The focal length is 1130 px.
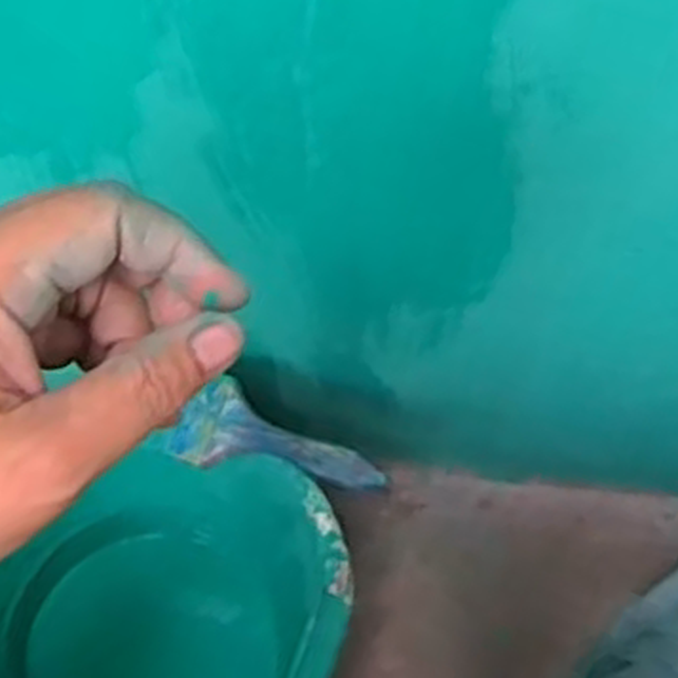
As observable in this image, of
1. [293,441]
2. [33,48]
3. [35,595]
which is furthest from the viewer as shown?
[35,595]

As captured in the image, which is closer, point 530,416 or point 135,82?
point 135,82

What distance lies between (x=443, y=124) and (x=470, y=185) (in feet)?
0.152

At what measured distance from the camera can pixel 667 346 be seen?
669 mm

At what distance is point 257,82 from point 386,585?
1.401 ft

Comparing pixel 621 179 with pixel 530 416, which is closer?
pixel 621 179

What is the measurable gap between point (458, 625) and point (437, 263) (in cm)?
29.7

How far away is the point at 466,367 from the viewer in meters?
0.715

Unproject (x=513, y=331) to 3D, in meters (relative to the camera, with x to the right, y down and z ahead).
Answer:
(0.104, -0.004, 0.675)

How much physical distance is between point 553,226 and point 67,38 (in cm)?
25.8

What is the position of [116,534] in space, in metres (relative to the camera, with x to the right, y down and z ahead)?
(-0.147, 0.130, 0.751)

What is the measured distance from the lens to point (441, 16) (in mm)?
468

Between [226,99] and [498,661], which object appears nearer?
[226,99]

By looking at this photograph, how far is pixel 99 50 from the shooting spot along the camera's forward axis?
0.510m

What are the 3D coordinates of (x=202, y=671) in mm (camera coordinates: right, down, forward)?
(-89, 215, 736)

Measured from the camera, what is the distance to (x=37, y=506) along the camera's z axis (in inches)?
10.51

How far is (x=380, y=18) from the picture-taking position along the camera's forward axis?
1.554 feet

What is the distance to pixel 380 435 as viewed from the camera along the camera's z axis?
31.95 inches

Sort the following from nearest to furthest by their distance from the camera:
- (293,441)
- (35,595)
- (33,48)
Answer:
1. (33,48)
2. (293,441)
3. (35,595)

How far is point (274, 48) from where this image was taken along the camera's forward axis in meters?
0.496

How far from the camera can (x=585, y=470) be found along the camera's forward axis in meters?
0.811

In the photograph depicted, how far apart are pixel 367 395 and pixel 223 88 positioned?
0.297m

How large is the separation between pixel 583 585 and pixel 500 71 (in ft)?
1.388
